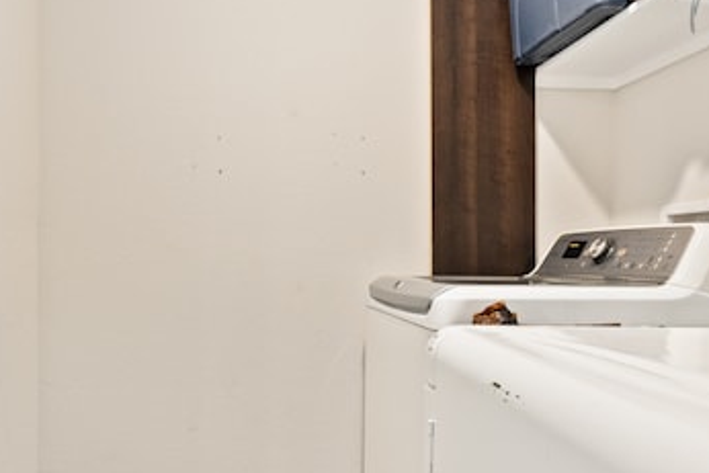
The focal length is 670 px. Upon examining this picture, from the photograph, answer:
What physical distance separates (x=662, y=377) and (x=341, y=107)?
5.40 feet

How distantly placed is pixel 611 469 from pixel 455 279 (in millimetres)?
1240

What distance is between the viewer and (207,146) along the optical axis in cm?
200

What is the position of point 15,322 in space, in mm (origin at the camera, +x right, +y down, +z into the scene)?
(-917, 232, 1708)

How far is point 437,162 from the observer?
2.09 m

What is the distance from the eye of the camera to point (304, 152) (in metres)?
2.03

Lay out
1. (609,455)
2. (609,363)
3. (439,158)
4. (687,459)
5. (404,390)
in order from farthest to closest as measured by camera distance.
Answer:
(439,158), (404,390), (609,363), (609,455), (687,459)

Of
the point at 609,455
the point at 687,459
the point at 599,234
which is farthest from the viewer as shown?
the point at 599,234

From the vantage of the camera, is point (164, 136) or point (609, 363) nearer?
point (609, 363)

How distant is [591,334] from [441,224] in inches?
51.8

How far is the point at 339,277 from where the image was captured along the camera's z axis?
2.03m

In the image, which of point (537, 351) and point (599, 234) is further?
point (599, 234)

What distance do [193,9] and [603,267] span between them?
135cm

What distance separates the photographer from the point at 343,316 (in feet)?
6.62

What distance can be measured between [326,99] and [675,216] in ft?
3.25

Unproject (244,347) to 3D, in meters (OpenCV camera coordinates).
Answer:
(-0.33, 0.34, 1.97)

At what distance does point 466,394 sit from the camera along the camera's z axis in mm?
726

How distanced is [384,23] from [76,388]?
4.69 feet

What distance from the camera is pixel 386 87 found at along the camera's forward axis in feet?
6.85

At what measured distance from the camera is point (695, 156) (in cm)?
170

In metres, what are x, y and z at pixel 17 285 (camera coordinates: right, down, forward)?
(-0.92, 0.13, 1.73)

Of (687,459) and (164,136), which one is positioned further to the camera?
(164,136)

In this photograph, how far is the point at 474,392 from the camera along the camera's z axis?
70cm
